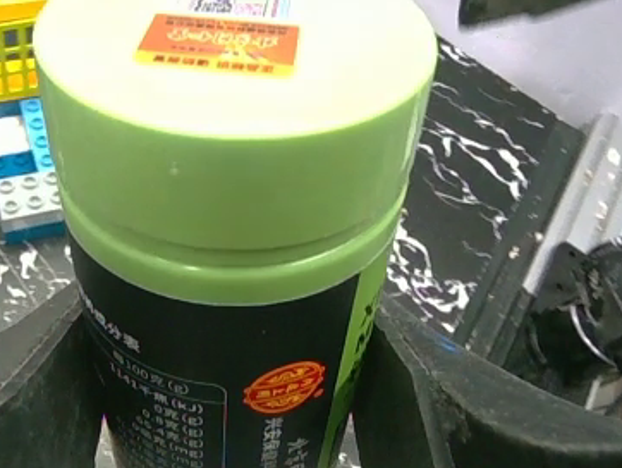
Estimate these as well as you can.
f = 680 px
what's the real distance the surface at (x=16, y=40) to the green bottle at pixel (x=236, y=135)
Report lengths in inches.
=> ~17.2 in
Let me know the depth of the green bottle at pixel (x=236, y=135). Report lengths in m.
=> The green bottle at pixel (x=236, y=135) sits about 0.064 m away.
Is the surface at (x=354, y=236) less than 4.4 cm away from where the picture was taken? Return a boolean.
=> False
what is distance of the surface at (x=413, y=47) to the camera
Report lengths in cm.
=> I'd say 7.9 cm.
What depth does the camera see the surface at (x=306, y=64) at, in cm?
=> The surface at (x=306, y=64) sits about 7.4 cm away.
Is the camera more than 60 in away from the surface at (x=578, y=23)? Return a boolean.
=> False
